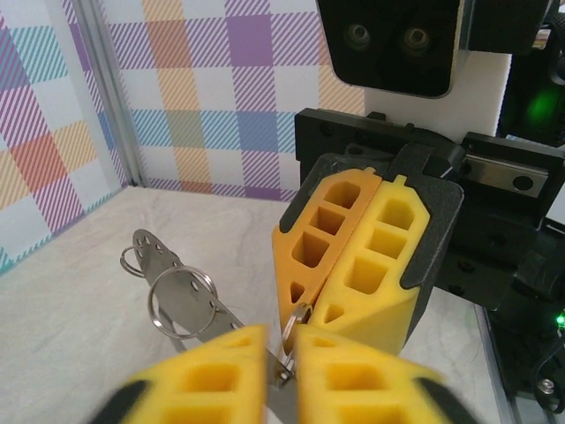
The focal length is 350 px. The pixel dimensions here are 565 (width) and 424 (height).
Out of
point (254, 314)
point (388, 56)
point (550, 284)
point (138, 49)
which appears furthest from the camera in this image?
point (138, 49)

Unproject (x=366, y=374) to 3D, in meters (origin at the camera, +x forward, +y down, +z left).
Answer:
(0.073, 0.034, -0.019)

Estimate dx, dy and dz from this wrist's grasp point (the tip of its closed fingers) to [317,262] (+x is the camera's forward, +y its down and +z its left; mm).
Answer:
(25, -18, -13)

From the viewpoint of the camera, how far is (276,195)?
809 millimetres

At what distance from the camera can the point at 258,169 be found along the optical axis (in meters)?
0.789

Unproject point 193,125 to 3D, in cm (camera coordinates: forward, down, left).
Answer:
(78.1, -19.7, 18.9)

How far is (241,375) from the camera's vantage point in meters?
0.067

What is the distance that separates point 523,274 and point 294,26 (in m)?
0.532

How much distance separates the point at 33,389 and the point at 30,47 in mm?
568

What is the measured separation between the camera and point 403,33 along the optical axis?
103 millimetres

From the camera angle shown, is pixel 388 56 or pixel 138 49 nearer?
pixel 388 56

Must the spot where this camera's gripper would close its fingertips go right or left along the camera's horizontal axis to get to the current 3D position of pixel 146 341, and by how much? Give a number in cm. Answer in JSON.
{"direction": "left", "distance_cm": 16.3}

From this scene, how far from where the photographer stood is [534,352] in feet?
1.221

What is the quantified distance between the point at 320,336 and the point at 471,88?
10.1 centimetres

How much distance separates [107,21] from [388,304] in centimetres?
84.0

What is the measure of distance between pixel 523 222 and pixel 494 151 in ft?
0.092

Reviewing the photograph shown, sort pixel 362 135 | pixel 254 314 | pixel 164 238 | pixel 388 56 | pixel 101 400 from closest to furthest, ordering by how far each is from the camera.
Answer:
pixel 388 56, pixel 362 135, pixel 101 400, pixel 254 314, pixel 164 238

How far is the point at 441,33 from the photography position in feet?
0.317

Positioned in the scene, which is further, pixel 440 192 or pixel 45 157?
pixel 45 157

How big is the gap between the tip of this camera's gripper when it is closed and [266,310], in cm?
38.2

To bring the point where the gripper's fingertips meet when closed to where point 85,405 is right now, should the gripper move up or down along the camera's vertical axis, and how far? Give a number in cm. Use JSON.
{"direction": "down", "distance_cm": 16.7}

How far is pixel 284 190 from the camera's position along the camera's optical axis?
0.797 metres

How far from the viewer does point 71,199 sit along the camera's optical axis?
72.1 centimetres

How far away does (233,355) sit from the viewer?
73 millimetres

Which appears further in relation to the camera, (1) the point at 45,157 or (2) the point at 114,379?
(1) the point at 45,157

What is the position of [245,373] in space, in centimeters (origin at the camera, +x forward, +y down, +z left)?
(6.8, 3.1, 0.6)

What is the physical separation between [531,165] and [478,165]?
1.6 centimetres
